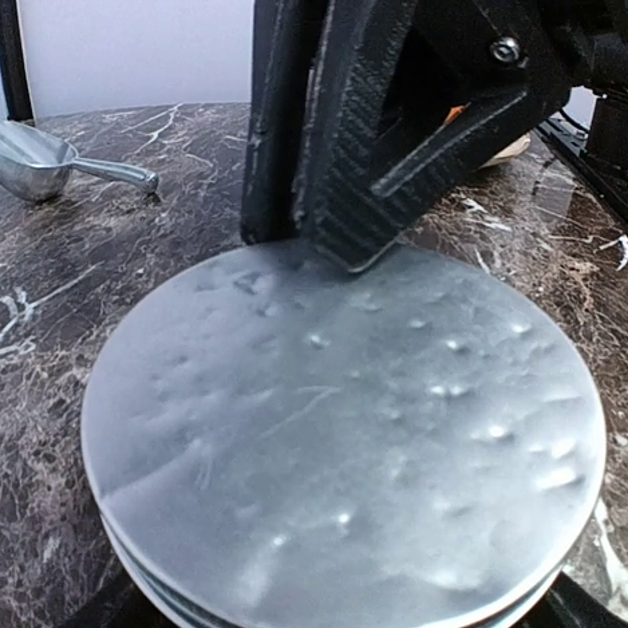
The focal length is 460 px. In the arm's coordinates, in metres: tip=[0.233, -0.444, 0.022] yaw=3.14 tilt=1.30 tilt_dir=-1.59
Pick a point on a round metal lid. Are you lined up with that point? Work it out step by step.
Round metal lid: pixel (335, 455)
Where the gripper would land if it went straight down: (336, 567)
Gap right in the image ≈ -0.002 m
Gap up in the image ≈ -0.004 m
Image right, in the arm's axes = (cos(yaw), sin(yaw)) = (cos(3.14), sin(3.14)) = (-1.000, 0.002)
Image up, in the arm's axes = (-sin(yaw), cos(yaw)) = (-0.002, -1.000)
Move = gap right × image right + gap up × image up = -0.002 × (-1.000, 0.002) + (-0.004) × (-0.002, -1.000) = (0.002, 0.004) m
New position = tip + move = (0.233, -0.444) + (0.002, 0.004) = (0.235, -0.440) m
Length of the move = √(0.002² + 0.004²) = 0.004 m
Lined up (within 0.02 m)? 0.004 < 0.02, so yes
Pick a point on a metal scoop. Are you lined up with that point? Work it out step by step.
Metal scoop: pixel (23, 157)
Where the gripper would land if it went straight down: (336, 567)
Gap right in the image ≈ -0.214 m
Gap up in the image ≈ 0.240 m
Image right, in the arm's axes = (cos(yaw), sin(yaw)) = (cos(3.14), sin(3.14)) = (-1.000, 0.002)
Image up, in the arm's axes = (-sin(yaw), cos(yaw)) = (-0.002, -1.000)
Move = gap right × image right + gap up × image up = -0.214 × (-1.000, 0.002) + 0.240 × (-0.002, -1.000) = (0.214, -0.240) m
New position = tip + move = (0.233, -0.444) + (0.214, -0.240) = (0.447, -0.684) m
Length of the move = √(0.214² + (-0.240)²) = 0.322 m
Lined up (within 0.02 m)? 0.322 ≥ 0.02, so no
